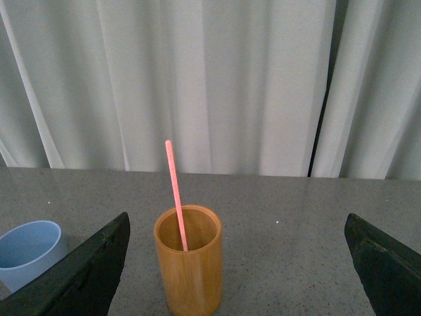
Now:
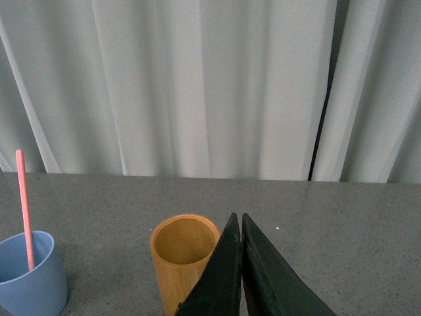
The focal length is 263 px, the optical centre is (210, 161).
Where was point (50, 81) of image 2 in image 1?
[55, 77]
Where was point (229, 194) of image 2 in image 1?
[230, 189]
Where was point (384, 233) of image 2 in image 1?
[381, 227]
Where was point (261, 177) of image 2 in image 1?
[261, 173]
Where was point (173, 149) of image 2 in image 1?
[175, 145]
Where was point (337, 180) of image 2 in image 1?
[336, 176]
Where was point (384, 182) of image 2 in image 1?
[382, 178]
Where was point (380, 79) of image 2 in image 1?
[378, 77]
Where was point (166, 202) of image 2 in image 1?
[167, 196]
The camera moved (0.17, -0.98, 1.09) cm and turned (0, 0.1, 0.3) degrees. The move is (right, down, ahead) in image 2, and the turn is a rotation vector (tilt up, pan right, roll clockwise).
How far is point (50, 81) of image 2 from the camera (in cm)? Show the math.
In image 1: (55, 77)
Lens distortion: small
Corrected for the turn = (55, 77) rotated by (0, -0.1, -0.3) degrees = (54, 78)
Shift in x = 54 - 50 = 4 px, too small to triangulate
Depth ≈ 54.7 cm
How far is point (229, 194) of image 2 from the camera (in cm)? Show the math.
In image 1: (230, 189)
Lens distortion: small
Corrected for the turn = (230, 189) rotated by (0, -0.1, -0.3) degrees = (230, 189)
Shift in y = 189 - 194 = -5 px, too small to triangulate
Depth ≈ 58.4 cm
